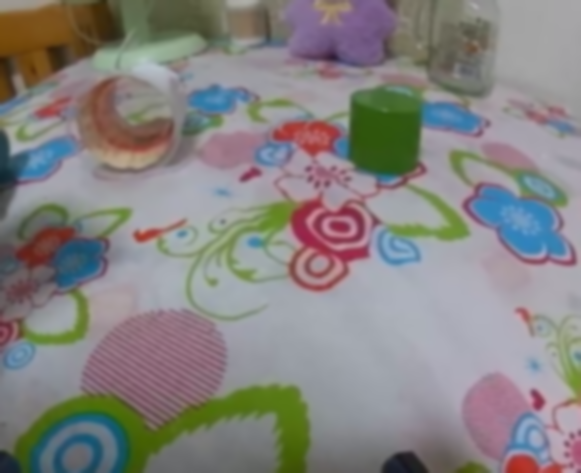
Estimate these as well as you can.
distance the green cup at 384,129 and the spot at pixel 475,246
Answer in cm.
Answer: 9.4cm.
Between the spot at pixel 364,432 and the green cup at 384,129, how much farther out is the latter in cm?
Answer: 13.4cm.
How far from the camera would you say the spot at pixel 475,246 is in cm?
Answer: 23.6cm.
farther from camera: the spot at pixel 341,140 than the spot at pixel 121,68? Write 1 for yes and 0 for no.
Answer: 0
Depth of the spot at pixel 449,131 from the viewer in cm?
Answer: 37.0cm.
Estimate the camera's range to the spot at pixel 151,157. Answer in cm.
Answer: 30.1cm.
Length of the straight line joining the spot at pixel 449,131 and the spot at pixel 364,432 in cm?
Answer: 30.2cm.
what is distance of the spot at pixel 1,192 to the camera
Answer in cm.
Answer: 28.8cm.
